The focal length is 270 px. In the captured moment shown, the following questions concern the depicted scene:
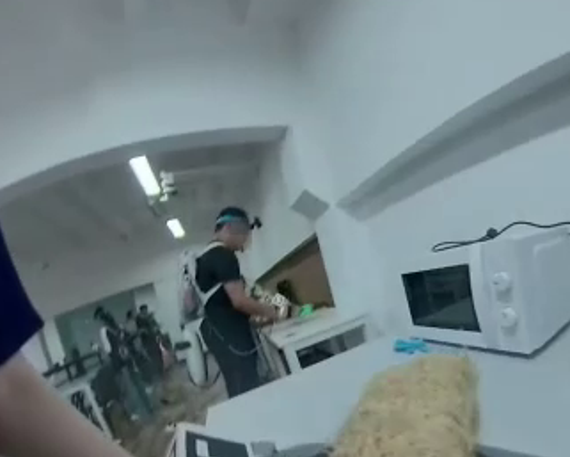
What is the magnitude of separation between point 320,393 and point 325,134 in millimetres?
1683

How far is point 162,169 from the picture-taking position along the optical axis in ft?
12.798

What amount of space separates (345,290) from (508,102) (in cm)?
146.7

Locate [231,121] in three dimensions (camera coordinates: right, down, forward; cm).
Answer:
(-38.1, -72.1, 197.3)

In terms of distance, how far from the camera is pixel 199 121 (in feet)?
6.352

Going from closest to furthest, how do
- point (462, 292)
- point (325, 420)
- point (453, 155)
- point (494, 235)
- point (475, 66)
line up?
point (325, 420) < point (462, 292) < point (494, 235) < point (475, 66) < point (453, 155)

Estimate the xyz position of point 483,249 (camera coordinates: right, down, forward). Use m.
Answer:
(0.376, 0.022, 0.426)

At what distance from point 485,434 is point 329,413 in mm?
324

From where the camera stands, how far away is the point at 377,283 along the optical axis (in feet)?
5.607

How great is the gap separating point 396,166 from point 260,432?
1.277m

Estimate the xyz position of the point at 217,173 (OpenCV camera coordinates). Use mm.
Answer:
(-948, -771, 4097)

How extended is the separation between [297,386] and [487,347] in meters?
0.513

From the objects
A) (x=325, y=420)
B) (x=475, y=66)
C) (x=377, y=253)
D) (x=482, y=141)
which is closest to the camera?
(x=325, y=420)

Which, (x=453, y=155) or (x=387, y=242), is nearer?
(x=453, y=155)

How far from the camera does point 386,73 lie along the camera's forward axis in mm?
1225

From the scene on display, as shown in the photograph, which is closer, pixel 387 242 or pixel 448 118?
pixel 448 118

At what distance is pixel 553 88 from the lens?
56.8cm

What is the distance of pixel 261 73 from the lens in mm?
2095

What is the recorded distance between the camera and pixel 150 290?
16.804 feet

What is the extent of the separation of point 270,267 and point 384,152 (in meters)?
3.335

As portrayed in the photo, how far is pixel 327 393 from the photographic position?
556 millimetres

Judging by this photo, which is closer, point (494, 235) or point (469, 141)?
point (494, 235)

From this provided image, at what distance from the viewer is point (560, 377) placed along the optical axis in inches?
8.96
